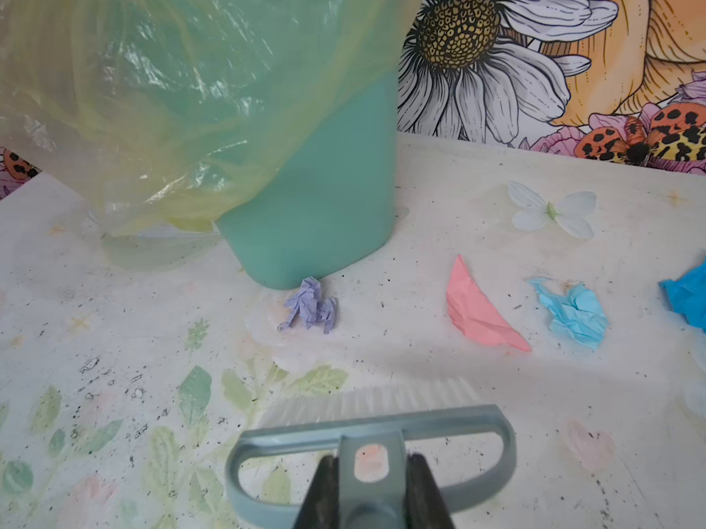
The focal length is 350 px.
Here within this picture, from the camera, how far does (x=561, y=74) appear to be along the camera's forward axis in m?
0.42

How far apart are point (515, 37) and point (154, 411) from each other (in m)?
0.55

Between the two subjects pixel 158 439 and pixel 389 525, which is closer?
pixel 389 525

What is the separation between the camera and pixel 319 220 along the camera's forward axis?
32.4cm

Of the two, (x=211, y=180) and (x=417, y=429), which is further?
(x=211, y=180)

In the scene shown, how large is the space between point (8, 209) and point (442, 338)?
65.5 cm

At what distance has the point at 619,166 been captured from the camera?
1.439 feet

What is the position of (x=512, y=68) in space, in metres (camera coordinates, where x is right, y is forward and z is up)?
(0.206, 0.442, 0.235)

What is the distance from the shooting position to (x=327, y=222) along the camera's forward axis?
1.081 feet

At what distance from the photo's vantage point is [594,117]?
0.44m

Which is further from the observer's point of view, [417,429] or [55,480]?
[55,480]

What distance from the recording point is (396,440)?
93mm

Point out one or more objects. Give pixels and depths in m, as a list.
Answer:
- pink scrap [477,310]: 0.334 m
- pale blue scrap [576,312]: 0.299 m
- brush [369,421]: 0.101 m
- bench [49,272]: 0.452 m
- lilac scrap [310,310]: 0.338 m

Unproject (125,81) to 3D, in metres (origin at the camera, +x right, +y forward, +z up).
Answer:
(-0.103, 0.168, 0.078)

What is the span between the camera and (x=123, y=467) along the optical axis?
0.959 feet

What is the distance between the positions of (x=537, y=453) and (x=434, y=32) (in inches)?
18.26

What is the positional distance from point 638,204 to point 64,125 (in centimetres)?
53.8

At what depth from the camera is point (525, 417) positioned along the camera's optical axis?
0.886 feet
